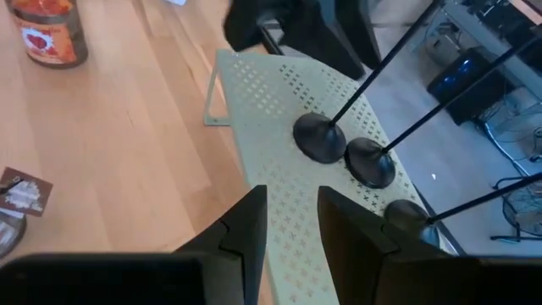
1. Depth estimate for the point at x=508, y=155, please.
2.38 m
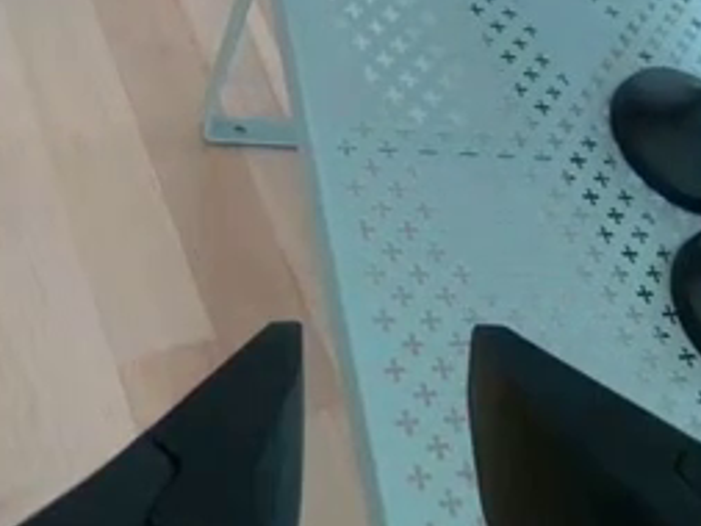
2. Depth estimate for the point at x=594, y=308, please.
0.31 m
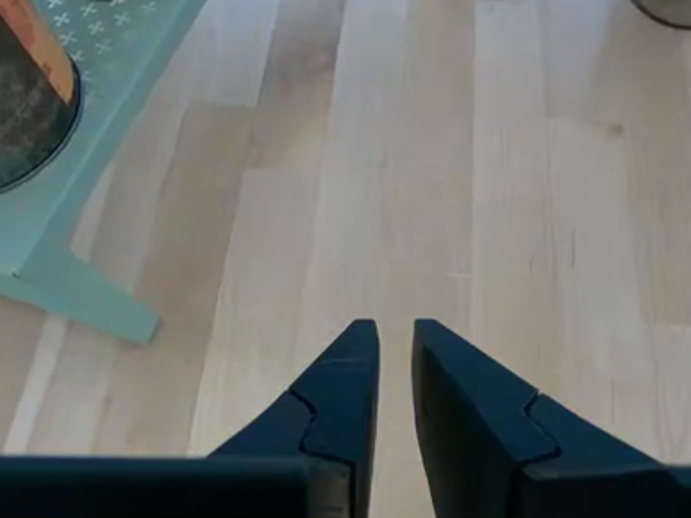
3. Depth estimate for the point at x=379, y=91, please.
0.38 m
